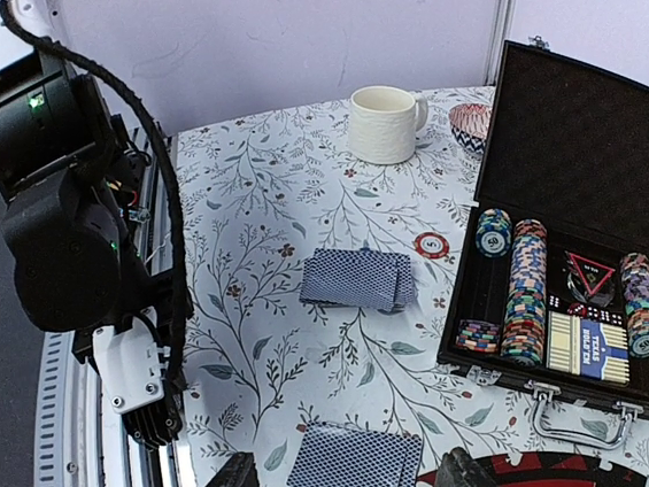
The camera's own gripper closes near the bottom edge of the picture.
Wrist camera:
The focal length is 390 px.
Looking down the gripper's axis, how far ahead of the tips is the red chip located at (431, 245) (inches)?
13.7 in

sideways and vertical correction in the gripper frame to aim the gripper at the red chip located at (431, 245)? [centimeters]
10.1 cm right, 7.6 cm down

